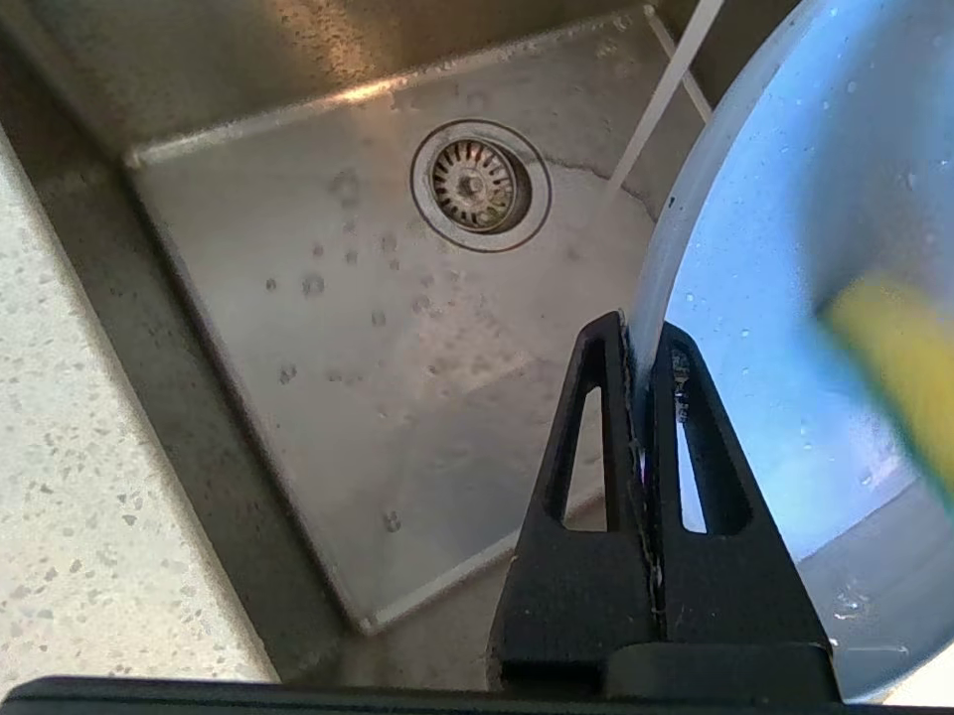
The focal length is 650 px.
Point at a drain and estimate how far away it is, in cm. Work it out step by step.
Position in the image: (480, 180)
Edge pixels: (411, 186), (550, 186)
Apparent size = 550 − 411 = 139 px
Physical size ≈ 11.4 cm
Distance = focal length × physical size ÷ apparent size = 650 × 11.4 ÷ 139 = 53.3 cm
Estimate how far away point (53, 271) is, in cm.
24.5
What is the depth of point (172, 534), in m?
0.240
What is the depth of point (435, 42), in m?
0.495
